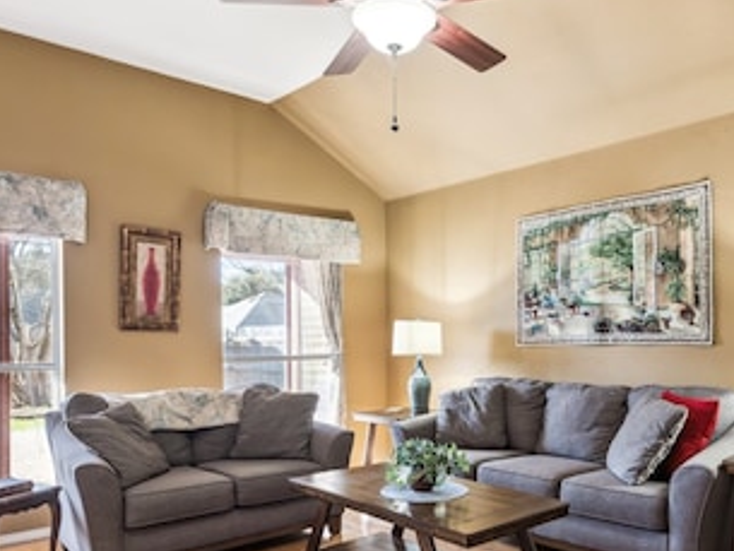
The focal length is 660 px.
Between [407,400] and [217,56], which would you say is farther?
[407,400]

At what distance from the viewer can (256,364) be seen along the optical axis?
17.7 feet

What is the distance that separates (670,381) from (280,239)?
10.1 feet

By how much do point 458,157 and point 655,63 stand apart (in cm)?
177

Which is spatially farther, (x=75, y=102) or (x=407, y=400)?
(x=407, y=400)

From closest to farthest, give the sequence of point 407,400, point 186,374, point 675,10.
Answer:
point 675,10, point 186,374, point 407,400

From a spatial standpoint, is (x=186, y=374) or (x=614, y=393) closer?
(x=614, y=393)

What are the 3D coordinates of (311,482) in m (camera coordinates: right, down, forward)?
(-0.26, 1.02, 3.18)

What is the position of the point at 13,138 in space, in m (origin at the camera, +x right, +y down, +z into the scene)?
(-2.15, -0.82, 4.37)

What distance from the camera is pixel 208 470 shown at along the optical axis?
3.82 meters

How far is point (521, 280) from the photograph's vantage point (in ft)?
16.2

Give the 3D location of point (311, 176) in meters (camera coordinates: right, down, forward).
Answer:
(-0.44, -0.80, 5.71)

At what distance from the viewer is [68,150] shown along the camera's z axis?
4.56m

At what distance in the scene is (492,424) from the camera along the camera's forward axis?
429 centimetres

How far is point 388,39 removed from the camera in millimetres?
2553

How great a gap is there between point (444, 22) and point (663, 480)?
8.01ft

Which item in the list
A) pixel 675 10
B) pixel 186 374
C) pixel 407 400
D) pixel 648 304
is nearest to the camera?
pixel 675 10

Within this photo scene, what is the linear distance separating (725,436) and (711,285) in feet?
3.34

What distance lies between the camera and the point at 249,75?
493cm

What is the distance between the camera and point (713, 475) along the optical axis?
281cm

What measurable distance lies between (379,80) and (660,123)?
1900 millimetres

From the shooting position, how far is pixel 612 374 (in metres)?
4.32

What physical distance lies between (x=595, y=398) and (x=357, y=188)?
295cm
